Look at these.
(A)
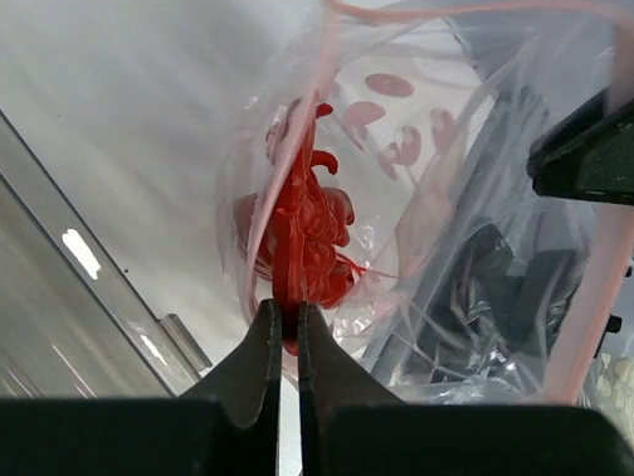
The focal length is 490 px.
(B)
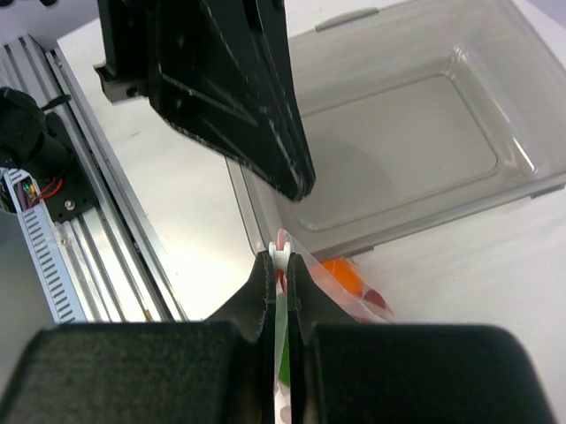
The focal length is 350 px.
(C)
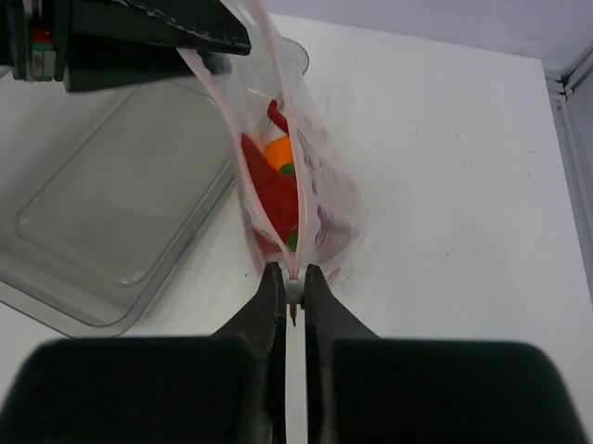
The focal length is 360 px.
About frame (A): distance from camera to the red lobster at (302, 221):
6.0 inches
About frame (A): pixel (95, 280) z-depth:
11.8 inches
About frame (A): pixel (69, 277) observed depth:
11.5 inches
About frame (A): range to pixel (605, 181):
6.3 inches
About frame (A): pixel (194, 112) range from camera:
13.8 inches
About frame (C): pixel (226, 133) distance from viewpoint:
20.2 inches
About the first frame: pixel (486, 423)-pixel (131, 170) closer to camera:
Pixel (486, 423)
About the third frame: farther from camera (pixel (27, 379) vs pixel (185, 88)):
Pixel (185, 88)
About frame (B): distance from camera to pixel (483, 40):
19.5 inches
